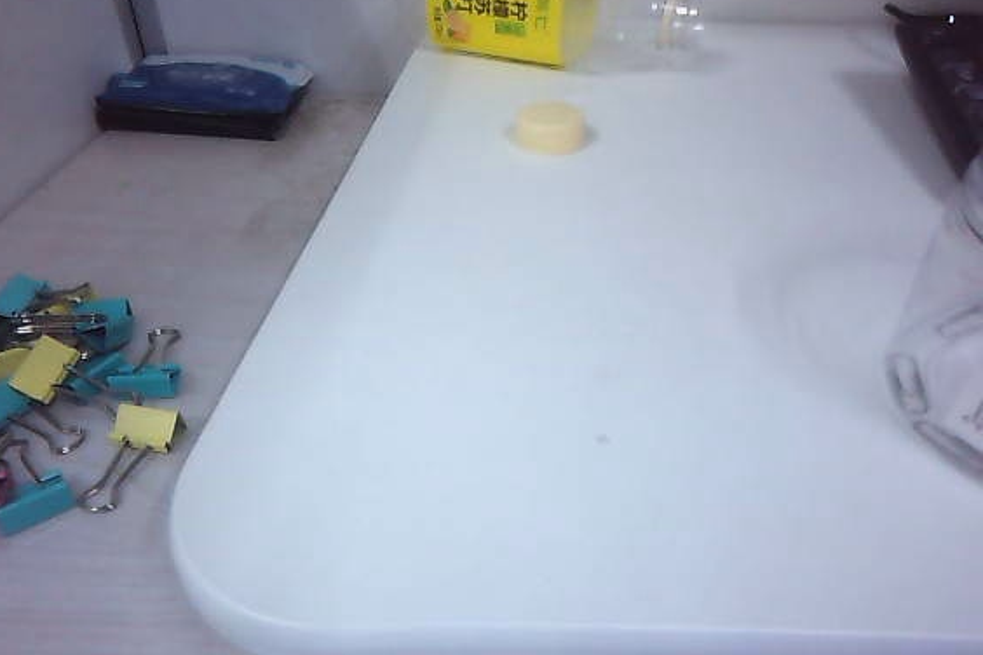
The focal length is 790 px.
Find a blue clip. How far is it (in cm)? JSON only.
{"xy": [105, 337], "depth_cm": 35.4}
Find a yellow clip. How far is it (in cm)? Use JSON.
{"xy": [44, 370], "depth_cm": 33.0}
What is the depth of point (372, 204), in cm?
34.6
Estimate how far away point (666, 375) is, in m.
0.253
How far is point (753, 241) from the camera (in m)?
0.310
